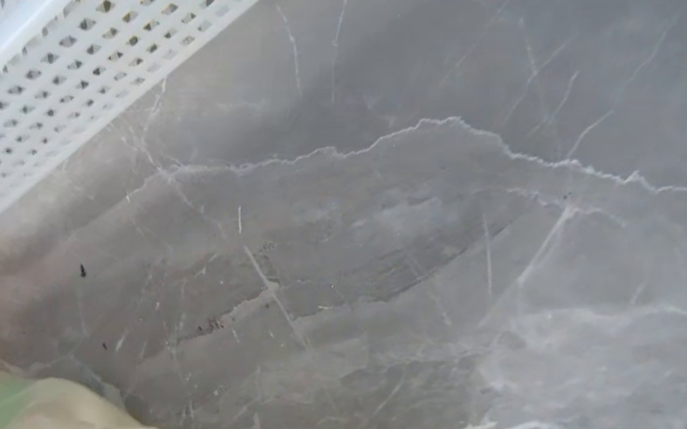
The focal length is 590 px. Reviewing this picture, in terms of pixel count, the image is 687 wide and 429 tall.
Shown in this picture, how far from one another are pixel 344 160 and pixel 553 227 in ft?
0.271

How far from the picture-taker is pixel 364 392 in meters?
0.224

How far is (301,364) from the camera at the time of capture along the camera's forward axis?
23.7 centimetres

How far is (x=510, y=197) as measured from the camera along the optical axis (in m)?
0.216

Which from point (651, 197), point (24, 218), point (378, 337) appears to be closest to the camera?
point (651, 197)

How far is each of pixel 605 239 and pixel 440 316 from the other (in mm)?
58

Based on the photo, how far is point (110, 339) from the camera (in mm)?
279

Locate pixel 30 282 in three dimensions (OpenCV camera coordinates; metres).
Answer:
(-0.176, 0.036, 0.310)

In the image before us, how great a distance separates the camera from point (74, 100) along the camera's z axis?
9.98 inches

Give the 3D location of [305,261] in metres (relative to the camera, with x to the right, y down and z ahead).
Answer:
(-0.017, 0.018, 0.244)

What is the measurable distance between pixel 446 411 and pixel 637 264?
0.251 feet

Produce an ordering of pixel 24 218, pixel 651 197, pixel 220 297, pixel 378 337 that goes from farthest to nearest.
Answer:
pixel 24 218
pixel 220 297
pixel 378 337
pixel 651 197

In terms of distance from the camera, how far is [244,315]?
0.822 feet

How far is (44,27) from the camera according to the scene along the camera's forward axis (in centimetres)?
19.7

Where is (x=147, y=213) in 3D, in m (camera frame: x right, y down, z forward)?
(-0.099, 0.000, 0.283)

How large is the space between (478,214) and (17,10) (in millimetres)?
170

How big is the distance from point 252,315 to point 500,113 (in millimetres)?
124

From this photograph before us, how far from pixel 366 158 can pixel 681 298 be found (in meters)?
0.114

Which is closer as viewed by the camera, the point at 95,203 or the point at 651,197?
the point at 651,197

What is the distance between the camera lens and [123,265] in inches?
11.18

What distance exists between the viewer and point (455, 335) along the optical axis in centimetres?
21.5

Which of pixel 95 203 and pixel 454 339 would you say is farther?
pixel 95 203

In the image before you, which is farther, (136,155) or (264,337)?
(136,155)
